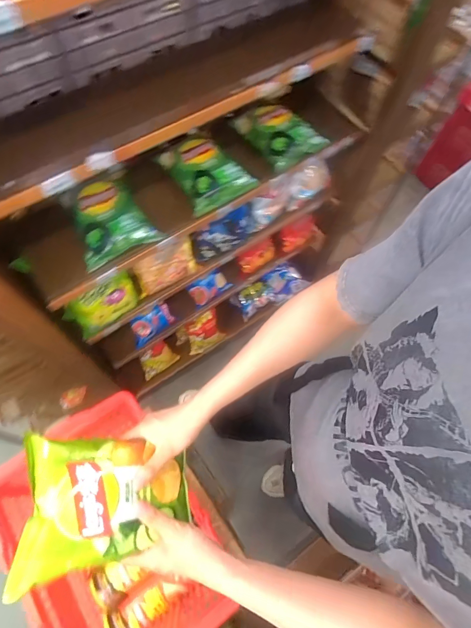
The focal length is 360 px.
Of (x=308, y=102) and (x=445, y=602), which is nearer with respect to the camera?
(x=445, y=602)

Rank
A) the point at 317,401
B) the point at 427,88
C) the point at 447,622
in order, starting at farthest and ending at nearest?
the point at 427,88 > the point at 317,401 > the point at 447,622

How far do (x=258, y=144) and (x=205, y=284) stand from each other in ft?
1.666

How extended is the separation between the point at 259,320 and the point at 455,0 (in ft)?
4.043

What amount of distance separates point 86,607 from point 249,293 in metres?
1.133

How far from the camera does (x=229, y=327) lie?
1721mm

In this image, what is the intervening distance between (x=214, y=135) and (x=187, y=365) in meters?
0.953

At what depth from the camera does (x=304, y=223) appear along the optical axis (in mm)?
1403

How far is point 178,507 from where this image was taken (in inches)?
19.52

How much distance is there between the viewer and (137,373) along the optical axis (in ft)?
4.735

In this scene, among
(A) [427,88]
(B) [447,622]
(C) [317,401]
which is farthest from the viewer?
(A) [427,88]

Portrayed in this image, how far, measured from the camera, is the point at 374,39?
0.936 m

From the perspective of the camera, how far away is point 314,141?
38.22 inches

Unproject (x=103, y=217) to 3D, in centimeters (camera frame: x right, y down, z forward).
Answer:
(-29.6, -21.5, 79.4)

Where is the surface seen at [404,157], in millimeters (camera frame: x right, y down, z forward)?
(627, -580, 1319)

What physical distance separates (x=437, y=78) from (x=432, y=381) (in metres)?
1.184

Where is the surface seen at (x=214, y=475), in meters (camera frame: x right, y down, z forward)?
(-0.087, 0.654, 1.443)

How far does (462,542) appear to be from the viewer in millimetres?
273

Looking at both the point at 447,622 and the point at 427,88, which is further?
the point at 427,88

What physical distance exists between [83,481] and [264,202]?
925 mm

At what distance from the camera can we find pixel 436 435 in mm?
299

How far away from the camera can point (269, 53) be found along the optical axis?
93.1 centimetres

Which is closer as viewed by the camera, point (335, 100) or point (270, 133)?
point (270, 133)
